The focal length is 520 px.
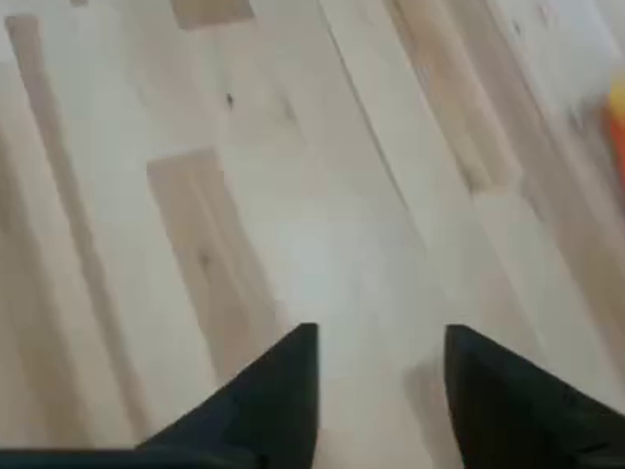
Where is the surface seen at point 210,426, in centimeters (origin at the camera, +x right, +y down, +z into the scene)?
(-1.2, 2.3, 6.3)

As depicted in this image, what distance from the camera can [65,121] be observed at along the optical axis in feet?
0.876

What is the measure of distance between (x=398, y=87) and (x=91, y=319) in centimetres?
21.4

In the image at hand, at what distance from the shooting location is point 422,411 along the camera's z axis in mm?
261

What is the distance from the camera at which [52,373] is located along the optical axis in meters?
0.232

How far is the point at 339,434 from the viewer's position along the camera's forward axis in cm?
25.0

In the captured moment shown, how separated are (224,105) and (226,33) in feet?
0.152

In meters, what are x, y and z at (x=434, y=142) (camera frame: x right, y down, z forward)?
(0.073, -0.054, 0.311)

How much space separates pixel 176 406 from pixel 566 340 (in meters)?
0.216

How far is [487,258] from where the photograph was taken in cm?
29.6

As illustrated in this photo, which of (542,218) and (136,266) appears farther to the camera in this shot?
(542,218)

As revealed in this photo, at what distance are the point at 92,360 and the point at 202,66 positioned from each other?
164 millimetres

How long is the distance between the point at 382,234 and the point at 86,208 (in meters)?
0.151

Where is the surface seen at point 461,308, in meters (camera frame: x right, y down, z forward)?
(0.082, 0.041, 0.283)

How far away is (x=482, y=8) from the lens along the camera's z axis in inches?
13.76

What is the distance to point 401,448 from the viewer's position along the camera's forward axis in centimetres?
25.4

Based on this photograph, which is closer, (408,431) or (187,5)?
(408,431)

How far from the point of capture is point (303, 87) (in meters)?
0.303

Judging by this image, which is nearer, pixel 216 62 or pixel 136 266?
pixel 136 266

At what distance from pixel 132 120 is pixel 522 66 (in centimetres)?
24.7

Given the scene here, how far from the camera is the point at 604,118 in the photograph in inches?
13.62
